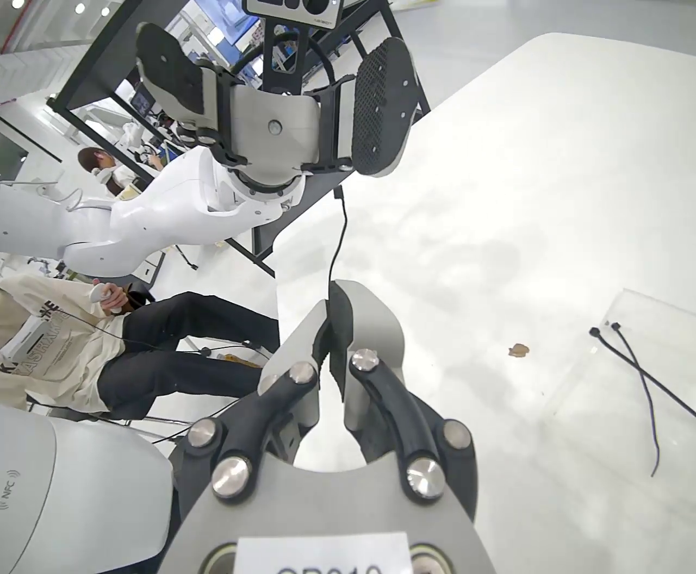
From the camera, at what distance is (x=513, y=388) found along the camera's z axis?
7.55 inches

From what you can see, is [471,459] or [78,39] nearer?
[471,459]

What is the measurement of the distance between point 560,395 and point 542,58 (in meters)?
0.47

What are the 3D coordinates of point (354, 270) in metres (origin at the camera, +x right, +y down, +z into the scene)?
(0.030, -0.020, 0.356)

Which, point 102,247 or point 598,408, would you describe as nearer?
point 598,408

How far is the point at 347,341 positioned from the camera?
99 millimetres

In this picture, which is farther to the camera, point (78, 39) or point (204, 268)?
point (78, 39)

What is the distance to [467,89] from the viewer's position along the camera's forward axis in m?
0.40

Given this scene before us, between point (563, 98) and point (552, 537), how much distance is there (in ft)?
1.43

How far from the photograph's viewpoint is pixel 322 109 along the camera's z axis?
162 millimetres

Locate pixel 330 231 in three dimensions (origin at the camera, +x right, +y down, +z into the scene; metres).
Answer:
(-0.003, -0.089, 0.432)

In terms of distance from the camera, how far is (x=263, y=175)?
218mm

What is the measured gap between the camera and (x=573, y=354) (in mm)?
179

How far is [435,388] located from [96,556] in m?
0.43

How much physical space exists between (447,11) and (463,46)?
0.99 m

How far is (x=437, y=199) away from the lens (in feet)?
1.09

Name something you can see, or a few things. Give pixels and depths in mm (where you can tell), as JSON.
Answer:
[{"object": "thin black zip tie", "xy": [343, 230]}, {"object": "small brown crumb", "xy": [520, 350], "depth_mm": 201}]

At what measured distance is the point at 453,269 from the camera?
10.64 inches
